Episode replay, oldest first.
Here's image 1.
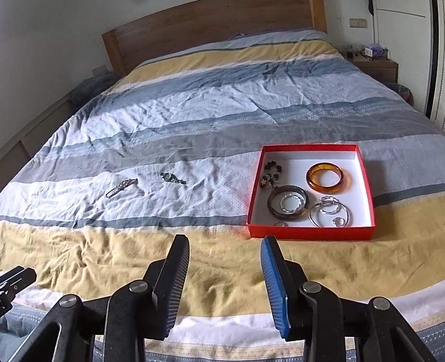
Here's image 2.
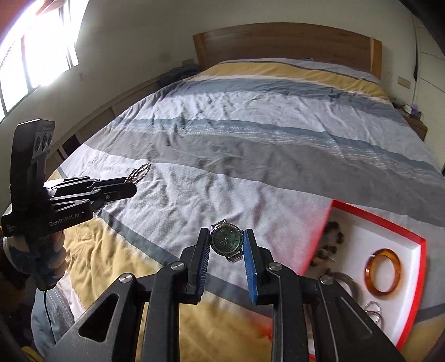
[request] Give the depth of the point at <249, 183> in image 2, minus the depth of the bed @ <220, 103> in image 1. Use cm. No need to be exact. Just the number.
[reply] -55
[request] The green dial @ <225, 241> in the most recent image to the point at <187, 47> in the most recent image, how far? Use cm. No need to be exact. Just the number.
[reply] 215
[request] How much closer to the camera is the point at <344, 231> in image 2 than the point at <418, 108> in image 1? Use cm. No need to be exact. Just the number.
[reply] 97
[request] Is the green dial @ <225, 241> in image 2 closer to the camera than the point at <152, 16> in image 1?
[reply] Yes.
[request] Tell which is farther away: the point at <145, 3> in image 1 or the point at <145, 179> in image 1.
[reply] point at <145, 3> in image 1
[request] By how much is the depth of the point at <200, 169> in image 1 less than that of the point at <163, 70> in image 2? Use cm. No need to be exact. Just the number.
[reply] 100
